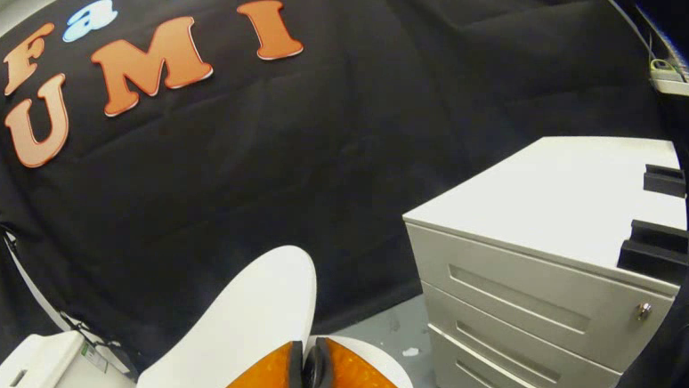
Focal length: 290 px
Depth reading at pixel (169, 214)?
About 88.8 cm.
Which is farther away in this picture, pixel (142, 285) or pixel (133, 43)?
Pixel (142, 285).
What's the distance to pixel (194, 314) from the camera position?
About 98.9 cm.
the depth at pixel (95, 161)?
About 74.2 cm.
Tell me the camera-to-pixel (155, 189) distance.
About 85.4 cm.
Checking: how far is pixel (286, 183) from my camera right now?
About 101.7 cm.
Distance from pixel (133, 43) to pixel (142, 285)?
About 112.1 cm.
